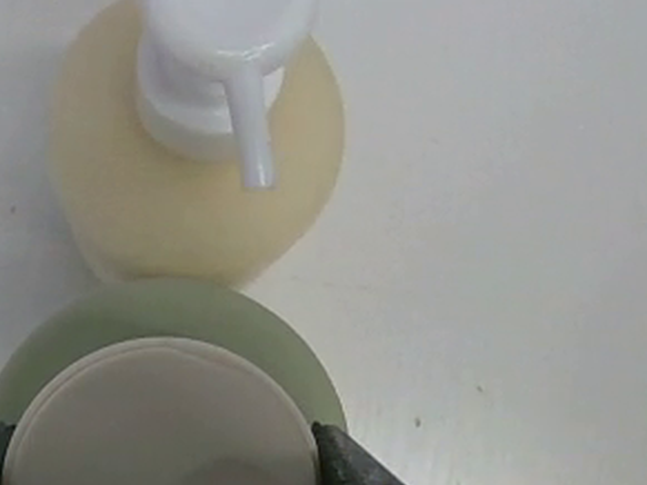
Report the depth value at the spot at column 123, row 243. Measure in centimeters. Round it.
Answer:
21
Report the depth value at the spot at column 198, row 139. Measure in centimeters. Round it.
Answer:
19
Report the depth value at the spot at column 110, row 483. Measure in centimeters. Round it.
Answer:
12
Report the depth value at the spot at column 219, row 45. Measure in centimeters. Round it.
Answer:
15
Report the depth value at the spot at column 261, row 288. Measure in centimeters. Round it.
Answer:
33
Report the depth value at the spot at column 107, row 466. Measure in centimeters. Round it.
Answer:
12
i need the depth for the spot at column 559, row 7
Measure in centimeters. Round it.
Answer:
37
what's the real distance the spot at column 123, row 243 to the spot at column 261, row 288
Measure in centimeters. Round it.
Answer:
12
